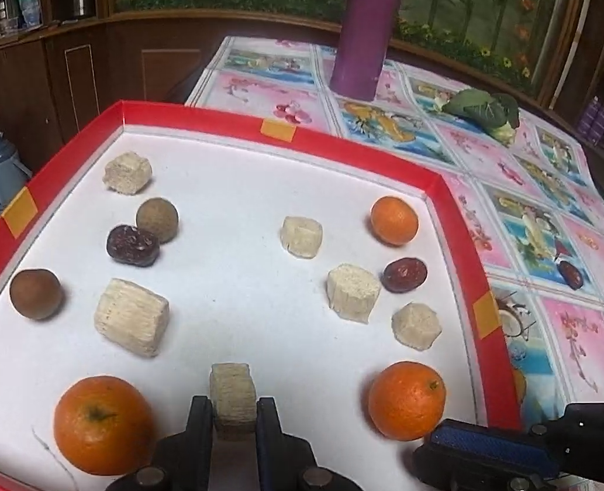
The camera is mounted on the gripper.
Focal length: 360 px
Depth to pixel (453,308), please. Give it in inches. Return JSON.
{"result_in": 8.2}

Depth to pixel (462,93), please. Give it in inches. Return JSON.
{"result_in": 20.0}

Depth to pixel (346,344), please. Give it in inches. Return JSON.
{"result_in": 6.5}

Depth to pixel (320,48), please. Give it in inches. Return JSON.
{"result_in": 22.3}

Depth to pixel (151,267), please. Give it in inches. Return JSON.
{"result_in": 6.6}

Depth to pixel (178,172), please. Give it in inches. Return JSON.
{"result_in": 9.0}

